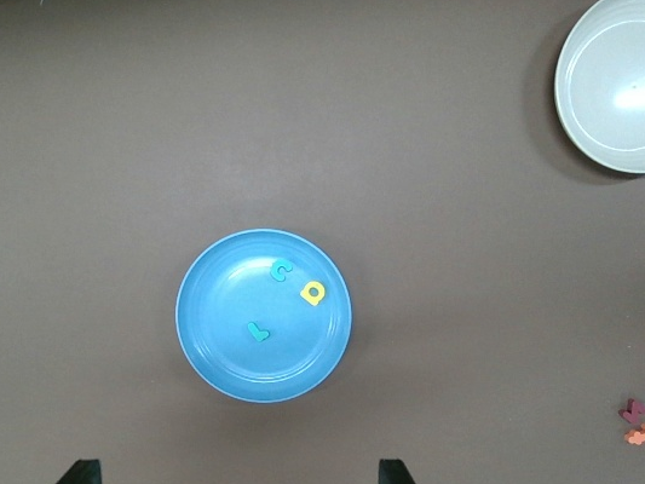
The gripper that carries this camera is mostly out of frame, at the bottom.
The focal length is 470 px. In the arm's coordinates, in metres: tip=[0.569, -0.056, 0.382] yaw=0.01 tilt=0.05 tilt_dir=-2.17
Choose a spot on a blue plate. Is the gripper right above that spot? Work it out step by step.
Blue plate: pixel (263, 304)
Where the gripper would land: (271, 304)
Error right in the picture ≈ -0.010 m
Error up in the picture ≈ 0.000 m
Picture right, in the arm's axes = (cos(yaw), sin(yaw)) = (cos(0.01), sin(0.01)) = (1.000, 0.010)
Picture up, in the arm's axes = (-sin(yaw), cos(yaw)) = (-0.010, 1.000)
Move = error right × picture right + error up × picture up = -0.010 × (1.000, 0.010) + 0.000 × (-0.010, 1.000) = (-0.010, 0.000) m
Goal = tip + move = (0.569, -0.056) + (-0.010, 0.000) = (0.559, -0.056) m
Length of the move = √((-0.010)² + 0.000²) = 0.010 m
Lined up (within 0.02 m)? 0.010 < 0.02, so yes
